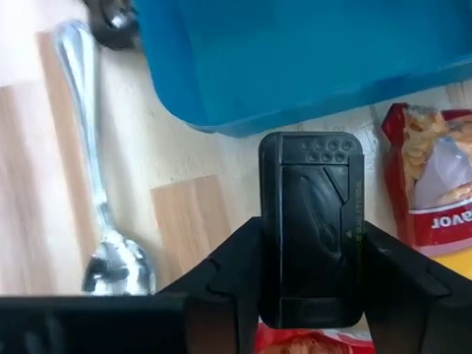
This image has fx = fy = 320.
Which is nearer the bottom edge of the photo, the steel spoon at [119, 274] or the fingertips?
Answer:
The steel spoon at [119, 274]
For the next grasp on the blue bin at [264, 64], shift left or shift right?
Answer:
left
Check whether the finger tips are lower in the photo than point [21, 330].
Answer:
No
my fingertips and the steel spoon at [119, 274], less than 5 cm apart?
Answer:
No
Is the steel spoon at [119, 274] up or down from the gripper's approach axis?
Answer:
down
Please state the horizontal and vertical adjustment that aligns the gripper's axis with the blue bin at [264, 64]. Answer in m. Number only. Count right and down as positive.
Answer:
-0.020, -0.052
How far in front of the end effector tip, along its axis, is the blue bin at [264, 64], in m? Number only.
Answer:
0.097
